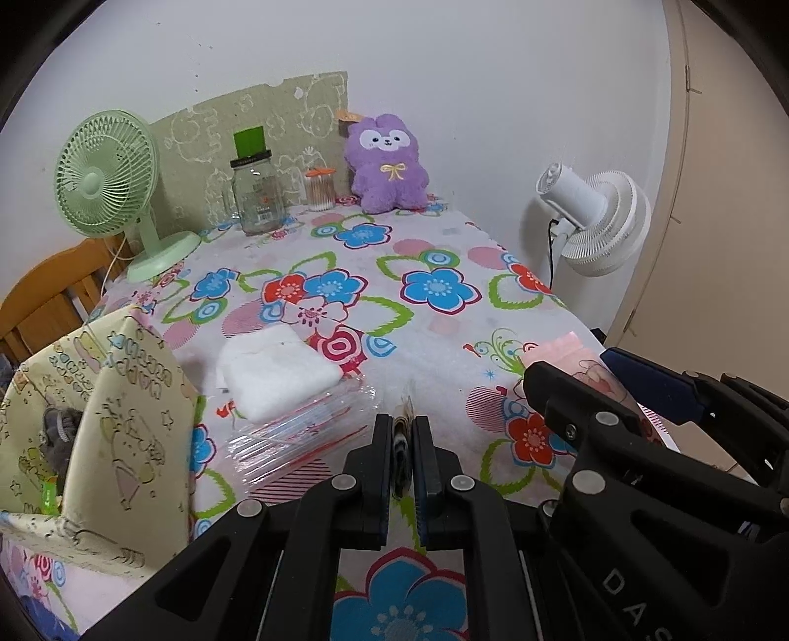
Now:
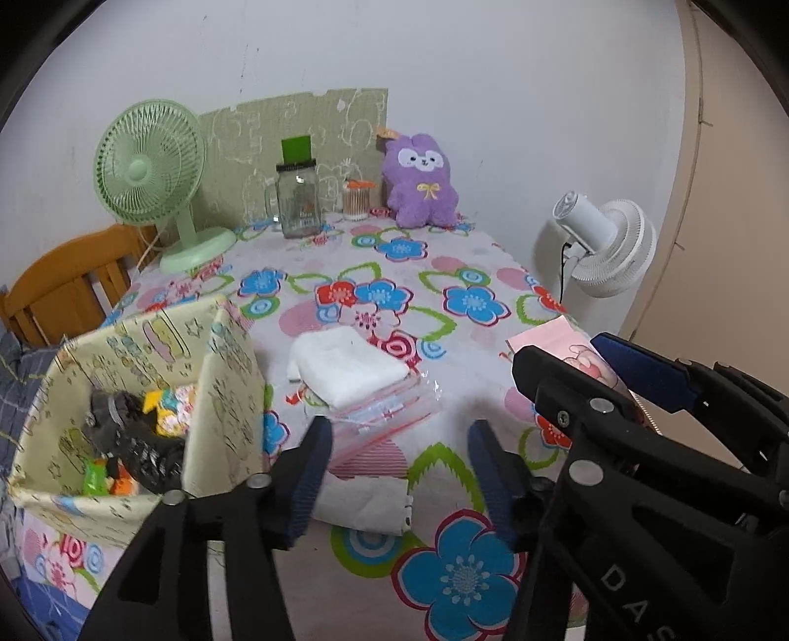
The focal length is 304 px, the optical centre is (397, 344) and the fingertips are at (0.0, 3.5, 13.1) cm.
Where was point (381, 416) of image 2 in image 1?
[305, 431]
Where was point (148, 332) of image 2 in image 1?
[79, 348]
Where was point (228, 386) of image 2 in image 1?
[126, 404]
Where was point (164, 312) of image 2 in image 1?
[88, 326]
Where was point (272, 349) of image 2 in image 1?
[211, 356]
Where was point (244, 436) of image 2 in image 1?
[151, 457]
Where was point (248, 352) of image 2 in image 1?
[166, 362]
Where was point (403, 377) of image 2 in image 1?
[335, 383]
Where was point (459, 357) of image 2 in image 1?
[412, 352]
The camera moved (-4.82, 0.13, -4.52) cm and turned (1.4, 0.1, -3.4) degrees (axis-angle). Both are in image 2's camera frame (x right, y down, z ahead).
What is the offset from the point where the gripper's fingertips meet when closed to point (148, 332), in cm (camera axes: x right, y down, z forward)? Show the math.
Match in image 1: (79, 348)
Lens distortion: too large to triangulate
Depth by eye: about 17.5 cm
Right of the camera: about -19.1 cm
Down from the camera: about -0.9 cm
Offset = (right, down, depth) - fingertips = (-19.1, -0.9, 17.5) - (0.0, 3.5, 13.1) = (-19.1, -4.4, 4.4) cm
Between the fingers? no
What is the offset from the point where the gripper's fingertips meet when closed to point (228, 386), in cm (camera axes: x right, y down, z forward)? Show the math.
Match in image 1: (126, 404)
Lens distortion: too large to triangulate
Depth by eye: about 15.5 cm
Right of the camera: about -9.7 cm
Down from the camera: about 2.4 cm
Offset = (right, down, depth) - fingertips = (-9.7, 2.4, 15.5) - (0.0, 3.5, 13.1) = (-9.7, -1.1, 2.4) cm
Between the fingers? no
